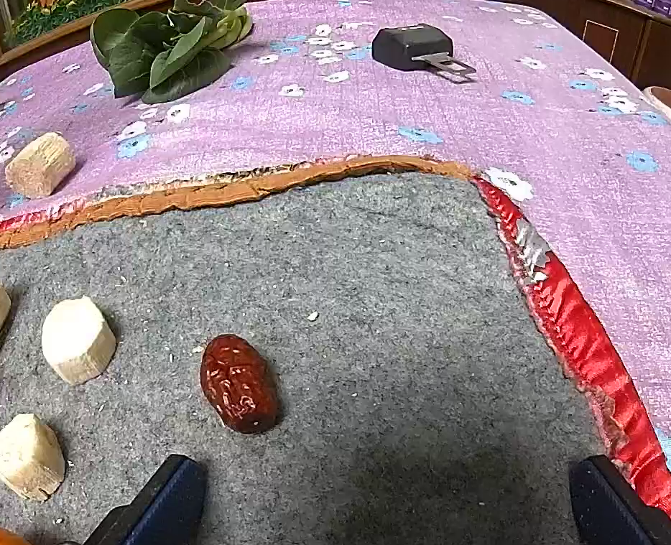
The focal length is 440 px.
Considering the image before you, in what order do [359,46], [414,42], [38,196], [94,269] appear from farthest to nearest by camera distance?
[359,46], [414,42], [38,196], [94,269]

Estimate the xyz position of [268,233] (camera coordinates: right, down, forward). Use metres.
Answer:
(-0.026, -0.015, 0.168)

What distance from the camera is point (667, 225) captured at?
0.542 feet

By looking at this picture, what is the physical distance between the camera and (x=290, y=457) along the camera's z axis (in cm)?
10.9

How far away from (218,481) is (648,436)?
0.12 metres

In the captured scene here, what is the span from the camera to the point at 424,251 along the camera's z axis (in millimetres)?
155

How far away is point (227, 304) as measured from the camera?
0.15 m

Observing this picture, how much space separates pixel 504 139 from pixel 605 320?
0.405 feet

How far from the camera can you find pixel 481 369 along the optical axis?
0.12 meters

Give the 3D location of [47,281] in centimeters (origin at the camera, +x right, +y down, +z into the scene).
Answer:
(-12.6, -0.1, 16.4)

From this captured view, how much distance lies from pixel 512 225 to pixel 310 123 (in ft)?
0.45

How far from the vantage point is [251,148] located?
0.725 ft

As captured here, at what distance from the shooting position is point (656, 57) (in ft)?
3.04

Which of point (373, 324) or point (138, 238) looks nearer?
point (373, 324)

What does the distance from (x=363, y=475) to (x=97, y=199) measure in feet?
0.58

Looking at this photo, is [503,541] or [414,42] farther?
[414,42]

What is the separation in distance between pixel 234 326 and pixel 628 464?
0.412 feet

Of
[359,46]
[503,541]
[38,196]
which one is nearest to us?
[503,541]

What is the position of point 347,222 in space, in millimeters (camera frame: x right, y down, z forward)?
(4, -19, 168)

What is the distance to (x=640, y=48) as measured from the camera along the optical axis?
927mm

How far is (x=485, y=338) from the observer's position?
0.13 metres

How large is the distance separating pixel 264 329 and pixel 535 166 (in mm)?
155

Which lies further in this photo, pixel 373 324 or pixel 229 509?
pixel 373 324
